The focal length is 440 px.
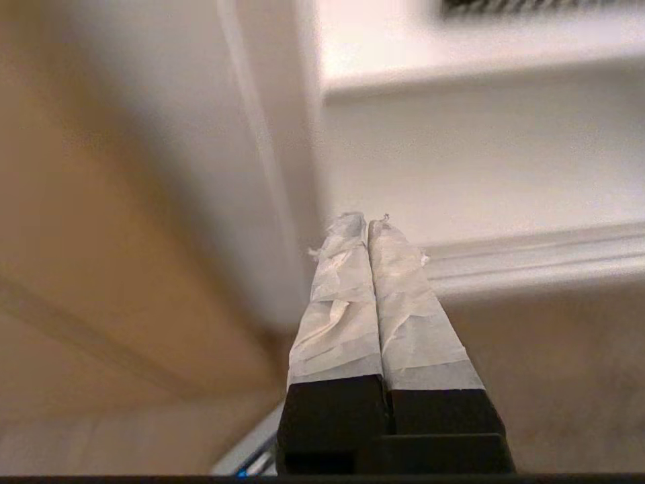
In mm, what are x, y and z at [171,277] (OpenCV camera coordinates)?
(-146, 34, 418)

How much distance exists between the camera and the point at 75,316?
458 millimetres

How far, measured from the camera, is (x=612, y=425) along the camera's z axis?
0.79 meters

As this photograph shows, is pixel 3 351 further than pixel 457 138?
No

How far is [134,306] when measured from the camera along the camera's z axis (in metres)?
0.46

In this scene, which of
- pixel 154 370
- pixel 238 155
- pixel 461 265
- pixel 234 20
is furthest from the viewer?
pixel 461 265

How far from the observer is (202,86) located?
36.1 cm

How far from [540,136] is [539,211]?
0.21m

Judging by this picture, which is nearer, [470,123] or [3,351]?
[3,351]

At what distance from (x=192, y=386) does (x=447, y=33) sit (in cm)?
66.4

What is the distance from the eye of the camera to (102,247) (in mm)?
361

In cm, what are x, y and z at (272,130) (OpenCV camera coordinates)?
(-4.9, -10.8, 42.3)

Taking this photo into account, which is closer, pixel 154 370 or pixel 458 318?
pixel 154 370

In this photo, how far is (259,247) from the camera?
0.60 m

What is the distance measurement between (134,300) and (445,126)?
0.86 metres

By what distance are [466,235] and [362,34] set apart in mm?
513

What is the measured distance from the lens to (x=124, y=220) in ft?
1.11

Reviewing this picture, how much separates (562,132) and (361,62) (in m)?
0.73

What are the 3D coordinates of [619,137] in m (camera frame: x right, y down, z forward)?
(0.700, -0.246, 1.020)

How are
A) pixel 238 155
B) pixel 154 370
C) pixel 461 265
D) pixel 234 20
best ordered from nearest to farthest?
1. pixel 234 20
2. pixel 238 155
3. pixel 154 370
4. pixel 461 265

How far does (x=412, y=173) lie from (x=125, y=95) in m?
0.75

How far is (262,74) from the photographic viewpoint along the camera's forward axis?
0.36m

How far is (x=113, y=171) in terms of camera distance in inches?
11.69
